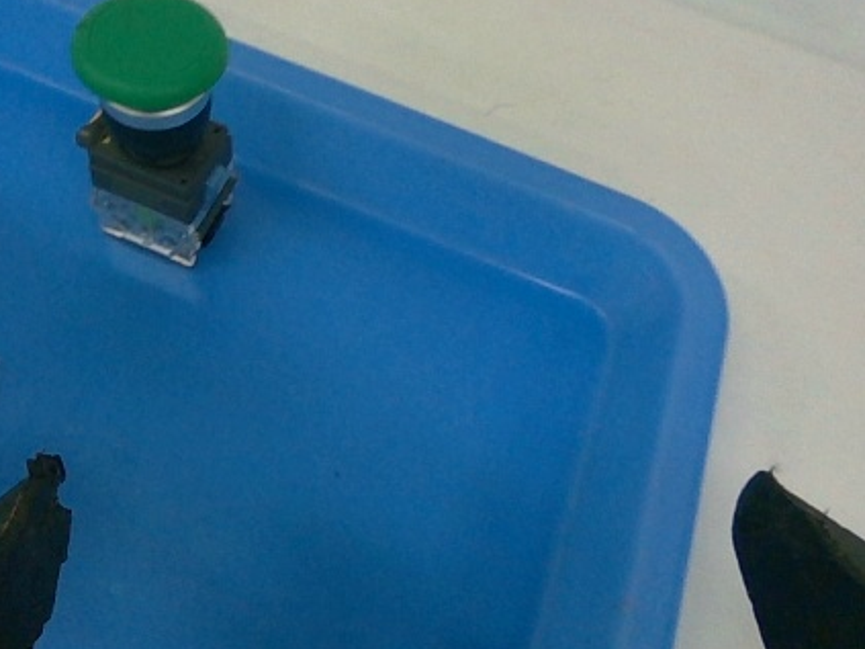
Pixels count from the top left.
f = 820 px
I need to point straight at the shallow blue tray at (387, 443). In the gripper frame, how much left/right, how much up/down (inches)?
right by 0.3 inches / down by 3.1 inches

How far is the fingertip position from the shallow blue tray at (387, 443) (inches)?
about 5.4 inches

